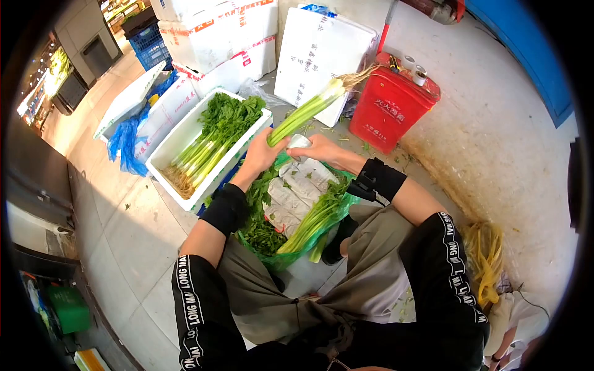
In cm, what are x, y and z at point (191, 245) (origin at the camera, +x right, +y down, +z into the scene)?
(-17.2, 10.0, 26.9)

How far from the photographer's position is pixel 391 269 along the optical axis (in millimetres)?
346

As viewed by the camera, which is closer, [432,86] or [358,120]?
[432,86]

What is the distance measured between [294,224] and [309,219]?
0.204 feet

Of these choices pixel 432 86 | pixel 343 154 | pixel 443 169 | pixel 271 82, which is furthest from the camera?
pixel 271 82

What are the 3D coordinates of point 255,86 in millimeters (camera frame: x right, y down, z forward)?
(-247, -616, 1048)

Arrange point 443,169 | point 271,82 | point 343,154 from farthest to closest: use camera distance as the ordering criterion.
point 271,82 > point 443,169 > point 343,154

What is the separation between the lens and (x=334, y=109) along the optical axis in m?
0.962

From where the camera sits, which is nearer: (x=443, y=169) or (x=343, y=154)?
(x=343, y=154)

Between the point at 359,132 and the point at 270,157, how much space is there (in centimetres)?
76.0

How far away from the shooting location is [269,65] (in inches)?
46.24

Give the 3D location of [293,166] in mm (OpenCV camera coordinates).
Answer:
(-4, -82, 841)

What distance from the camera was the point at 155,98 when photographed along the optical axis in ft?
2.470

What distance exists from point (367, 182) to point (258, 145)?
24.7cm

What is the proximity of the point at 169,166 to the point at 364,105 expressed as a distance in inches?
43.85

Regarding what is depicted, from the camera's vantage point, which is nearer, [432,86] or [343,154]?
[343,154]

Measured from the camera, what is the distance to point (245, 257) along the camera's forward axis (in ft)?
1.378

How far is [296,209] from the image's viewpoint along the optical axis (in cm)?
79.5

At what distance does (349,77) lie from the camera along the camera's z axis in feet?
1.294

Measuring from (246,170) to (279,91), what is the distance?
90.4 cm

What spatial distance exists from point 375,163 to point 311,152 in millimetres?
141

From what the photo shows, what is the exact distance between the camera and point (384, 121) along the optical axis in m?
0.836

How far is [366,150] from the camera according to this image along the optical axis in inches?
40.15
